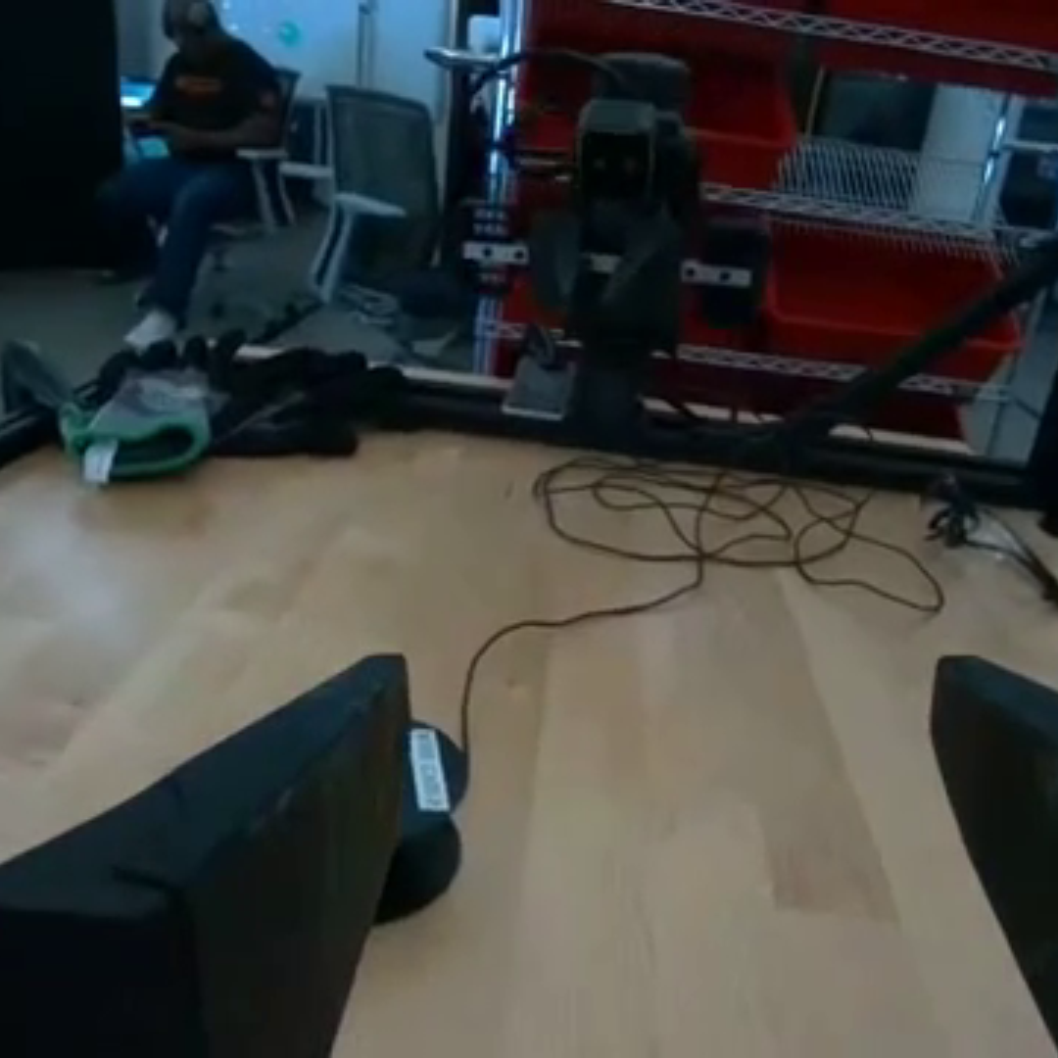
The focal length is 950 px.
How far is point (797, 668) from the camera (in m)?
0.470
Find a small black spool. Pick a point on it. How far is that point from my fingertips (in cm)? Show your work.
Where the fingertips would meet: at (685, 703), depth ≈ 11.0 cm
Small black spool: at (424, 865), depth ≈ 29.5 cm
Ahead = object depth − fingertip depth = 29.5 − 11.0 = 18.5 cm
Right of the fingertips ≈ -6.4 cm
Down from the fingertips ≈ 8.3 cm
Straight-line distance = √(ahead² + right² + down²) = √(18.5² + (-6.4)² + 8.3²) = 21.3 cm
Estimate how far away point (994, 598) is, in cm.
58.1
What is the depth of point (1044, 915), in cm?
8.6
